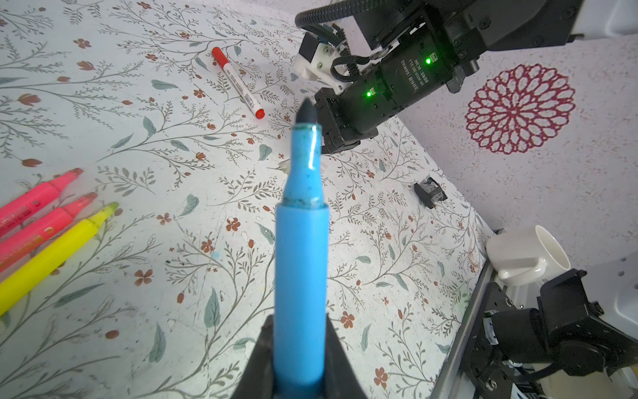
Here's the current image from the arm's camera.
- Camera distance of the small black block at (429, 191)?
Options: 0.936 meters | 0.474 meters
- 0.474 meters
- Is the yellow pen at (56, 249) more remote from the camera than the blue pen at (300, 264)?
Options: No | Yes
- Yes
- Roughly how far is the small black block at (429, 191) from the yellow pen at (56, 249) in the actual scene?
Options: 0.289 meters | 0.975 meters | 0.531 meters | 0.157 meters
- 0.531 meters
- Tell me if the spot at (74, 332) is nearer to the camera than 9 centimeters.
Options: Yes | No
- No
